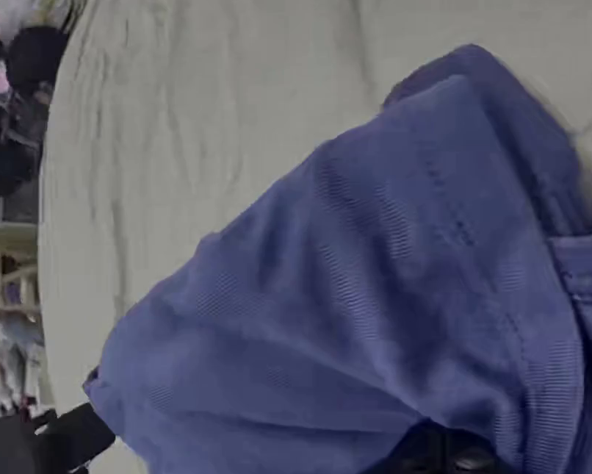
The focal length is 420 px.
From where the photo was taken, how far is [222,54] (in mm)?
256

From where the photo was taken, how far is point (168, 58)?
33.3 centimetres

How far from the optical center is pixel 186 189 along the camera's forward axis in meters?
0.274

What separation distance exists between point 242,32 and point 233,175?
0.091 meters

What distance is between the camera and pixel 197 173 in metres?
0.263

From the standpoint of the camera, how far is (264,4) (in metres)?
0.227

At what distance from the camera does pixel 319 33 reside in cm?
18.5

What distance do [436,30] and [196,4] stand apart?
0.248m

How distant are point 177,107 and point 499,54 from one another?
242mm

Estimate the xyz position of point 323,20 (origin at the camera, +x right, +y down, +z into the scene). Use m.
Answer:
(0.007, -0.101, 0.184)

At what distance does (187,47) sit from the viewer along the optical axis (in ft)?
1.004

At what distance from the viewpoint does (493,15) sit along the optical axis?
4.64 inches

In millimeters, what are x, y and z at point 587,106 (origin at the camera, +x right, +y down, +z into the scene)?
(80, -39, 95)

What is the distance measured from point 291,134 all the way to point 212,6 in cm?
16.6

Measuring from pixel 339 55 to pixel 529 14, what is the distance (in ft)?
0.277

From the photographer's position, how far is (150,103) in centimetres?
34.7

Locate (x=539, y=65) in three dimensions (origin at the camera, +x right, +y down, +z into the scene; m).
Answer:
(0.071, -0.055, 0.106)

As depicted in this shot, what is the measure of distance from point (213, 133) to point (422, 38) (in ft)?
0.484
